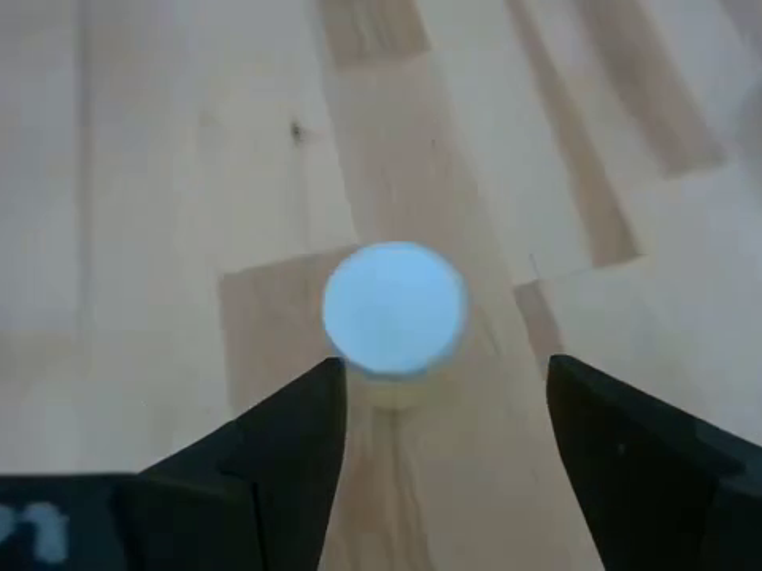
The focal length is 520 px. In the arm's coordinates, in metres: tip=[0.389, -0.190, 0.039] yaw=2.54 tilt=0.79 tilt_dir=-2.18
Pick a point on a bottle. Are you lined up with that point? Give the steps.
Bottle: pixel (394, 310)
Going straight down, the gripper lands at: (453, 380)
Gap right in the image ~ -0.013 m
Gap up in the image ~ 0.008 m
Image right, in the arm's axes = (cos(yaw), sin(yaw)) = (cos(2.54), sin(2.54)) = (-0.824, 0.566)
Image up, in the arm's axes = (-sin(yaw), cos(yaw)) = (-0.566, -0.824)
Move = gap right * image right + gap up * image up = -0.013 * (-0.824, 0.566) + 0.008 * (-0.566, -0.824) = (0.006, -0.014) m
Goal = tip + move = (0.389, -0.190) + (0.006, -0.014) = (0.395, -0.204) m
Length of the move = sqrt(0.006**2 + (-0.014)**2) = 0.015 m
Lined up (within 0.02 m)? 0.015 < 0.02, so yes
